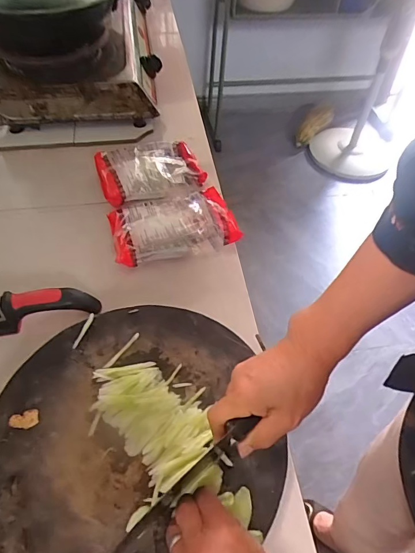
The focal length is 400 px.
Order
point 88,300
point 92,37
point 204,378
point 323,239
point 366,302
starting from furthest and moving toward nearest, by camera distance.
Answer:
1. point 323,239
2. point 92,37
3. point 88,300
4. point 204,378
5. point 366,302

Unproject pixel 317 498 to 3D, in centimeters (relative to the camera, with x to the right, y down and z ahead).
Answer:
(28.5, 57.8, 104.1)

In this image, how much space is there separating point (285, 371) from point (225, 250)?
0.346 metres

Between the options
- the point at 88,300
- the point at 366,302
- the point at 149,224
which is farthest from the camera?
the point at 149,224

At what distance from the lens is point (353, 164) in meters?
1.882

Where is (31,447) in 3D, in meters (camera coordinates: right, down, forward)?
(-0.193, 0.188, 0.440)

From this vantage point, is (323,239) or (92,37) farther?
(323,239)

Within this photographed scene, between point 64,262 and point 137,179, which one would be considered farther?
point 137,179

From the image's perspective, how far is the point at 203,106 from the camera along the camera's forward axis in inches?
74.38

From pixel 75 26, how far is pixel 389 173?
1537 millimetres

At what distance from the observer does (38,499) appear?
16.16 inches

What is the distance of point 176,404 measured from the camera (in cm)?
46.5

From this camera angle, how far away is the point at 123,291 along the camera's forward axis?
61.5 centimetres

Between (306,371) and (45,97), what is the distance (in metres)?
0.747

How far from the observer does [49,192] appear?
83.9cm

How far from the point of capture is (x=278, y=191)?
1.795 metres

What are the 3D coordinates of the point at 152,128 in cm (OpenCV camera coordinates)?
(-12.1, -32.6, 88.0)

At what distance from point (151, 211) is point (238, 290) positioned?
0.648 ft

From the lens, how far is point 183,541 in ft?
1.087

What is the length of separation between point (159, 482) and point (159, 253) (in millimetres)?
346

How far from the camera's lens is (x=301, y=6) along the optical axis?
60.65 inches

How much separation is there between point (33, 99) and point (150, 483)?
29.28 inches

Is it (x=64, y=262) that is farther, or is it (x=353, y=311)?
(x=64, y=262)
